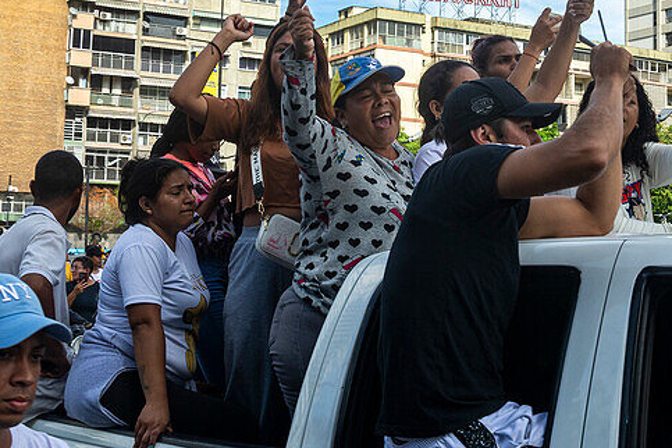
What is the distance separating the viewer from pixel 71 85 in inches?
2781

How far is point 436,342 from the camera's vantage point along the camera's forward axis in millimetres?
2539

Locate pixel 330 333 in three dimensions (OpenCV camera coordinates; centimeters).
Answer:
(-1, 28, 302)

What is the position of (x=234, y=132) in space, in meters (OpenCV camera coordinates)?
(-0.41, -0.38, 4.82)

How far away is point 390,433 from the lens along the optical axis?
101 inches

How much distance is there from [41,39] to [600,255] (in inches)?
2763

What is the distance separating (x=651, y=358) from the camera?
2.45m

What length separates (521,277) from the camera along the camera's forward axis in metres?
2.73

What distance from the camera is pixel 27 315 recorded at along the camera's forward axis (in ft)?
7.87

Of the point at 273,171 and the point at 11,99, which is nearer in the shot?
the point at 273,171

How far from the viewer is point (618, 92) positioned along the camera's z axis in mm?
2787

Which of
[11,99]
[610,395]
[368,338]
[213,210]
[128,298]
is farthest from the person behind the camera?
[11,99]

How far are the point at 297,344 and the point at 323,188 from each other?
52 centimetres

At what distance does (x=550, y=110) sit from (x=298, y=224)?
4.09 feet

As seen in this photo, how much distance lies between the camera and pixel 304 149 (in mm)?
3748

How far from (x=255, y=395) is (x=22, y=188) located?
68760 millimetres

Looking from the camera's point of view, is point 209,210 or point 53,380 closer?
point 53,380

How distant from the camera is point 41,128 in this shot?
6994cm

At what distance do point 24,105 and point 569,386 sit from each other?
70125 millimetres

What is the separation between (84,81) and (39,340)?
7072 centimetres

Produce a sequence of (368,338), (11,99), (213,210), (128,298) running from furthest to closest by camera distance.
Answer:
(11,99), (213,210), (128,298), (368,338)

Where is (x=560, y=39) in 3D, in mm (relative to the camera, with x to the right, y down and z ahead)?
(920, -758, 4668)

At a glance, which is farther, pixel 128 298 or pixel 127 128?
pixel 127 128
